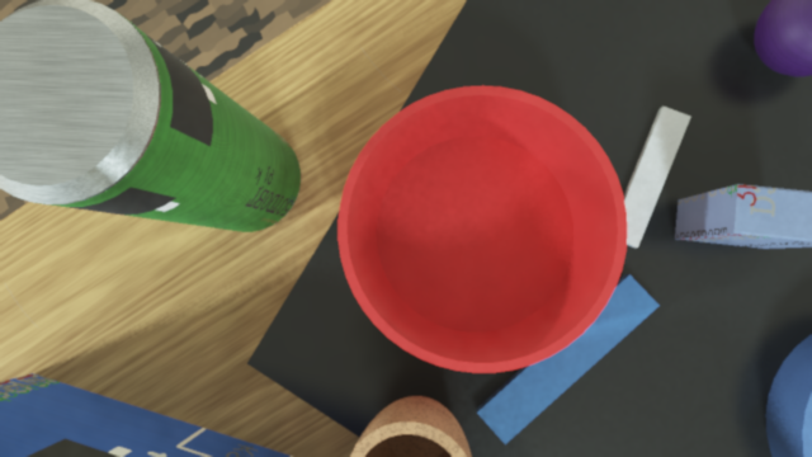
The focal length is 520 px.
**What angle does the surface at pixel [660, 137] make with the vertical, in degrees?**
89 degrees.

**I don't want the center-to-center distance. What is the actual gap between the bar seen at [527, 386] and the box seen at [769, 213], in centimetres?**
2.8 cm.

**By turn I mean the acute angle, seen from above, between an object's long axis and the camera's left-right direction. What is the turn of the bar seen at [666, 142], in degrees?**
67 degrees.

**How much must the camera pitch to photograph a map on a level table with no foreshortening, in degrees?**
6 degrees.

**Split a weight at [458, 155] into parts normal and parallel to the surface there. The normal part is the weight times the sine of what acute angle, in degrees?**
90 degrees.

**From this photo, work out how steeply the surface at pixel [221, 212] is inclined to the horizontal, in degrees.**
90 degrees.

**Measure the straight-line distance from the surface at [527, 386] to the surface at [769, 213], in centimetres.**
11.9 cm.

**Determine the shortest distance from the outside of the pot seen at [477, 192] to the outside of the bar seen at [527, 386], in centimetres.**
1.0 cm.

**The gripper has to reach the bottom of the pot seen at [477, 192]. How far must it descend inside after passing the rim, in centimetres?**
4.5 cm.

